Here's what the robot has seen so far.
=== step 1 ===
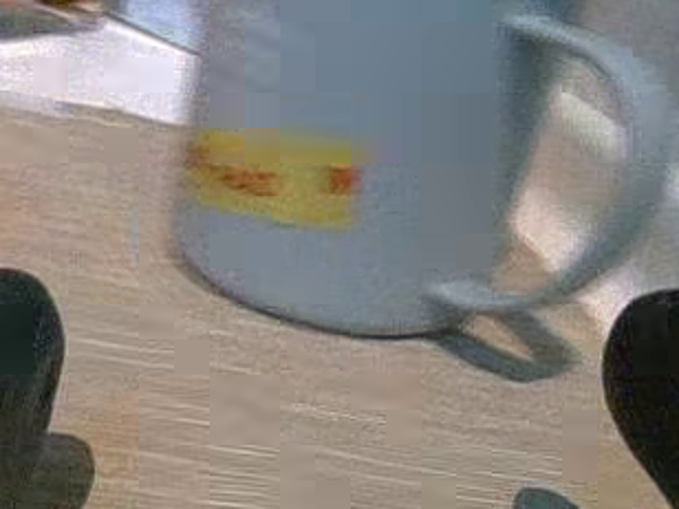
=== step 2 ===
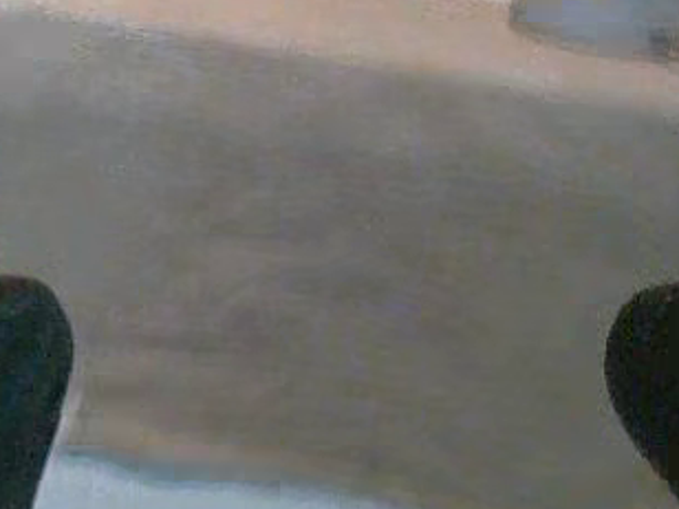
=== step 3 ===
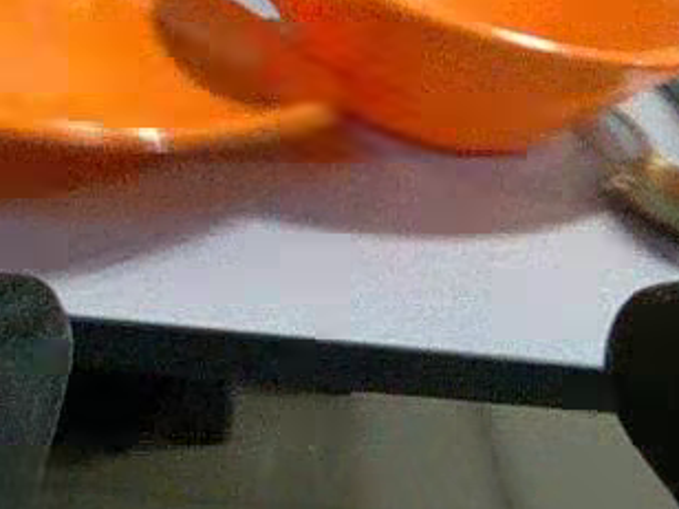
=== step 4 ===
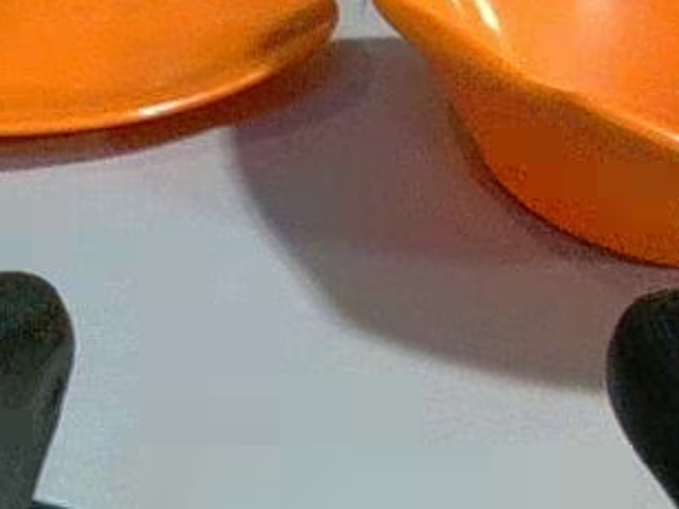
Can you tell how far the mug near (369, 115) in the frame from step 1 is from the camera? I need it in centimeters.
roughly 15.9 cm
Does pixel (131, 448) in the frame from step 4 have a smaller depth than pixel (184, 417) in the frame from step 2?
yes
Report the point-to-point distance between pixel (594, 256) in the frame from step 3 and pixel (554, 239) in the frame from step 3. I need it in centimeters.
roughly 1.2 cm
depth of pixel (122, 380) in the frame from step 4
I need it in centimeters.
roughly 17.1 cm
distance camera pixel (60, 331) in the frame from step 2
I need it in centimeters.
roughly 9.9 cm
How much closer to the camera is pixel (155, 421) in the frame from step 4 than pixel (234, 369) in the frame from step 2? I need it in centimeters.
18.2 cm
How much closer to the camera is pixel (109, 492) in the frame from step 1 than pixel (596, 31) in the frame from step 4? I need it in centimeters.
17.8 cm
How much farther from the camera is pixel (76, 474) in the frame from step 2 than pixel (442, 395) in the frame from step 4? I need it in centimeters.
20.1 cm
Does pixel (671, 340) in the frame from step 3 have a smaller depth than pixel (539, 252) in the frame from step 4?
yes
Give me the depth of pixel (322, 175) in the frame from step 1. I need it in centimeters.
roughly 16.5 cm
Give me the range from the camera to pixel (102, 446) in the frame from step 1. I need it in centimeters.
roughly 12.5 cm
